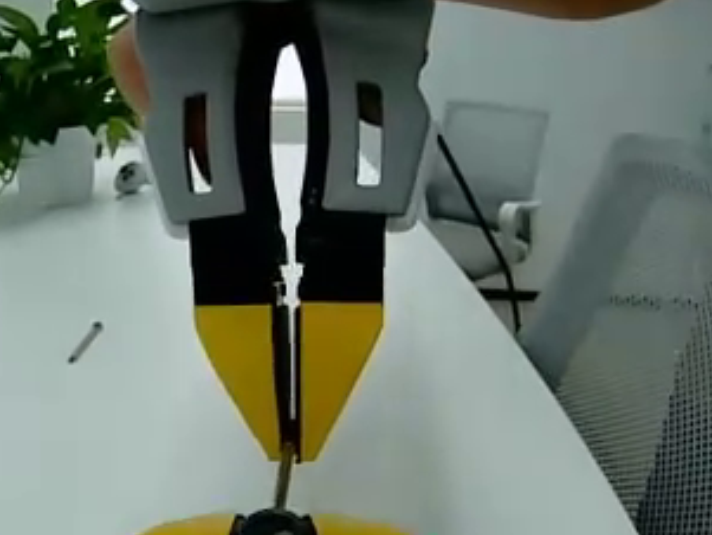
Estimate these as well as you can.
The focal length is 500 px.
Looking at this photo, would you say point (590, 301) is nearer to the camera than point (296, 95)?
Yes.
how far is point (263, 216) from point (398, 346) in real life
19.9 cm.
In terms of depth, which comes first from the camera: point (398, 346) or point (471, 429)?
Point (471, 429).
More than 60 cm between the camera and point (580, 408)?
No.
Find the real distance, not the image one, between point (580, 408) and point (590, 301).
6.7 cm.
Q: distance between point (296, 95) and point (580, 150)?
142.3 cm.
Quick one: depth of point (580, 150)?
229.0 cm.
